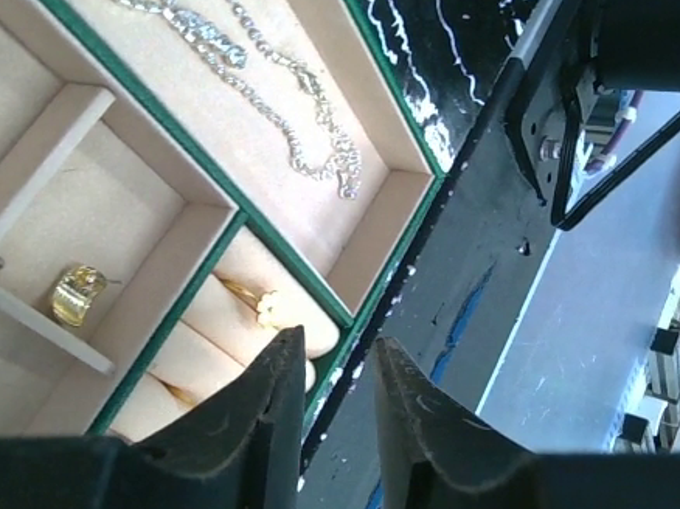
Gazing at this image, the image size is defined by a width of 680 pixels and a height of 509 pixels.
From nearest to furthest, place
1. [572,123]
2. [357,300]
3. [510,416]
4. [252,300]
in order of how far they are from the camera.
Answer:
[252,300]
[357,300]
[572,123]
[510,416]

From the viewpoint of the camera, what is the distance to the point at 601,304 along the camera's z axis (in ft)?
1.618

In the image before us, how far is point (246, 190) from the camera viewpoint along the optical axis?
179 mm

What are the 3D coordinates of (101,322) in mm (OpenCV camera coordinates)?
(-59, 17, 149)

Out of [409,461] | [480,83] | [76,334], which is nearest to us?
[409,461]

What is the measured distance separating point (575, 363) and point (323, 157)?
351 mm

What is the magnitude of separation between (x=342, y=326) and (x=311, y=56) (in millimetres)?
86

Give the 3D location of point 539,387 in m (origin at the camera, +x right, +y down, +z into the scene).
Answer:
(0.139, 0.093, 0.417)

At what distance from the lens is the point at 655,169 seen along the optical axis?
53.6 centimetres

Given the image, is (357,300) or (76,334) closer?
(76,334)

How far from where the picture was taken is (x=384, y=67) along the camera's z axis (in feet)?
0.609

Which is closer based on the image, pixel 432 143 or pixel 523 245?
pixel 432 143

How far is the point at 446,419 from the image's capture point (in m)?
0.088

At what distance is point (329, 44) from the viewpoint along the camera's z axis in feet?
0.602

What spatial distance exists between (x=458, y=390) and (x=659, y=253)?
15.90 inches

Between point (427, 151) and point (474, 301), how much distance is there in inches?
4.72

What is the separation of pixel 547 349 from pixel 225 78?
32.2 cm

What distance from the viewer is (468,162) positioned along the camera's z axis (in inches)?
11.04

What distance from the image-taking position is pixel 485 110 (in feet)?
0.949

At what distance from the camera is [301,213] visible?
199 millimetres

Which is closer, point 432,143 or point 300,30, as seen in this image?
point 300,30

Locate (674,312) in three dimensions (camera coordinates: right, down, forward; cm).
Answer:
(42.9, 7.5, 76.2)

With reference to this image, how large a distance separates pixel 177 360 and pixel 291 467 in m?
0.051
